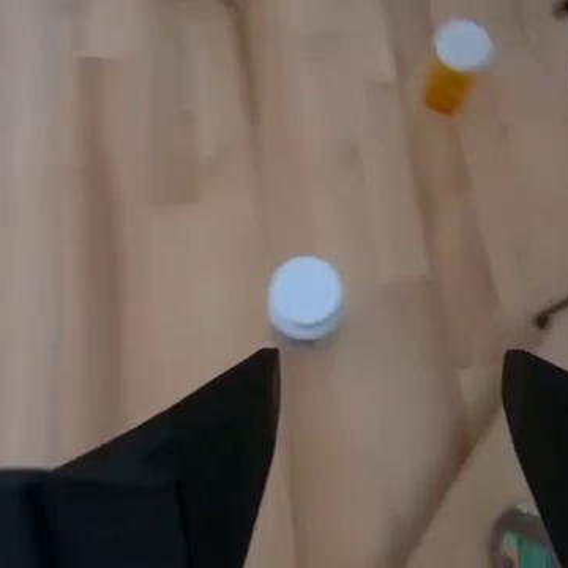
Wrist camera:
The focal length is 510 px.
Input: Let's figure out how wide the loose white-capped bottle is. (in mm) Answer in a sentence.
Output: It measures about 46 mm.
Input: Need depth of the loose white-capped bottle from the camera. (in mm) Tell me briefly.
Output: Approximately 314 mm.
